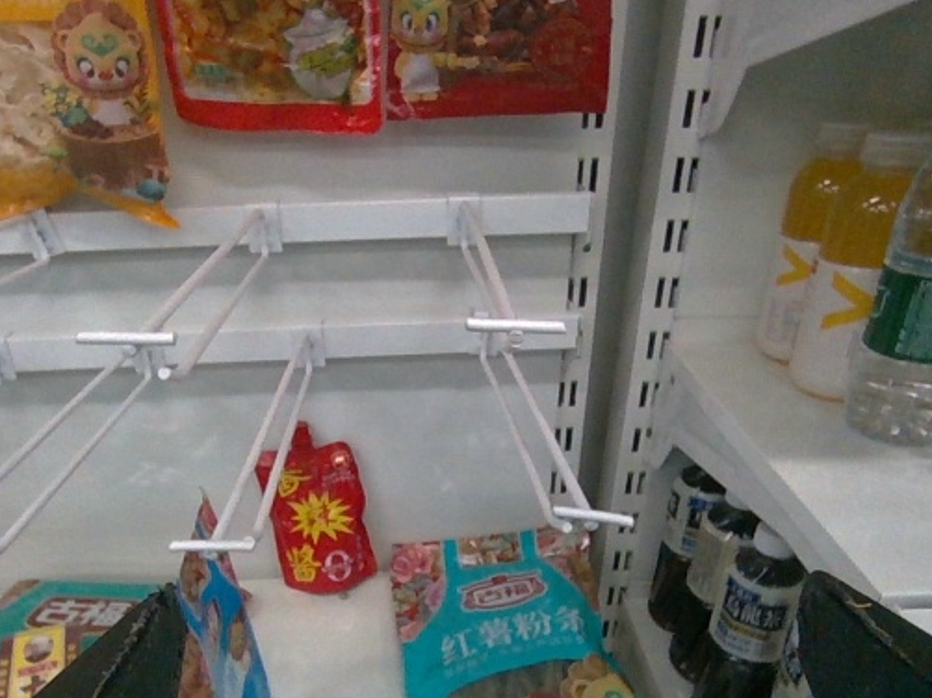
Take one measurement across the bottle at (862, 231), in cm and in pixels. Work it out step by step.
Actual size ≈ 17.8 cm
Edges: (806, 390), (897, 132)
Size in the image = sqrt((897 - 806)^2 + (390 - 132)^2) = 274 px
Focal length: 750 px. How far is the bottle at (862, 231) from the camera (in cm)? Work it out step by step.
Distance = focal length * actual size / size in the image = 750 * 17.8 / 274 = 48.7 cm
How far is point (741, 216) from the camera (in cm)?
60.2
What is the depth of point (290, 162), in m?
0.551
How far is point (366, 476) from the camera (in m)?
0.705
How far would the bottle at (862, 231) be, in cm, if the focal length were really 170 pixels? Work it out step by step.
Distance = focal length * actual size / size in the image = 170 * 17.8 / 274 = 11.0 cm
